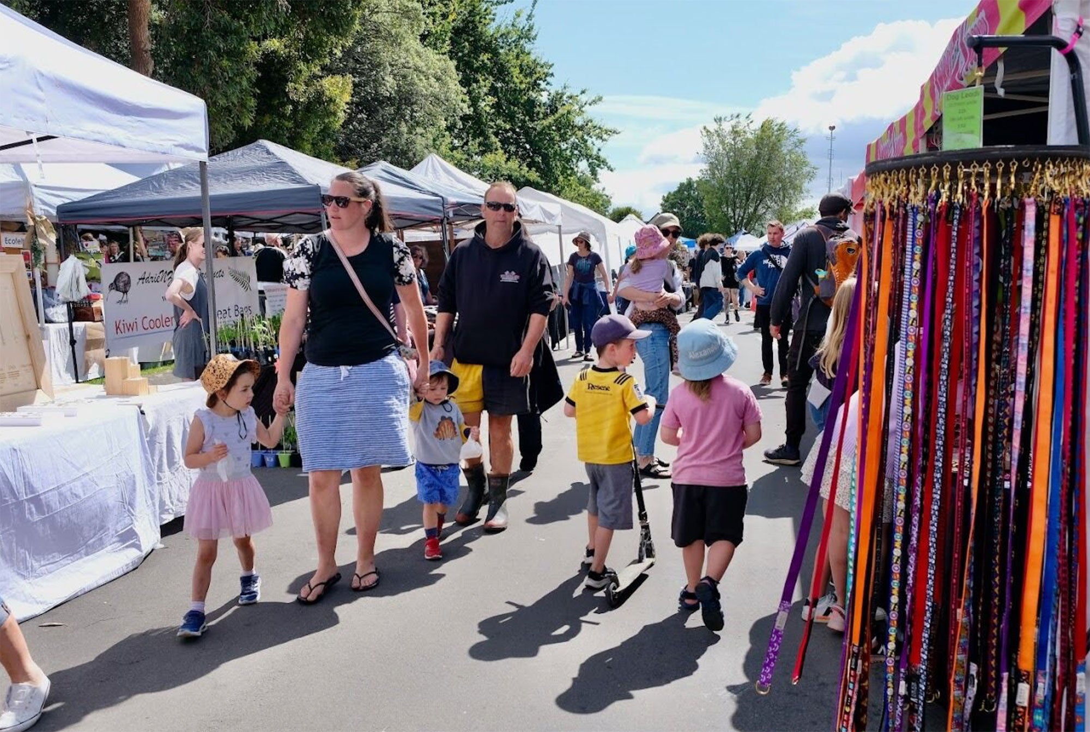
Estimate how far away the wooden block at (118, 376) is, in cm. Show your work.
Edge pixels: (116, 357), (116, 395)
True size ~ 23.0 cm
Apparent size = 395 - 357 = 38 px
Focal length ~ 900 px
Distance = focal length * true size / apparent size = 900 * 23.0 / 38 = 544.7 cm
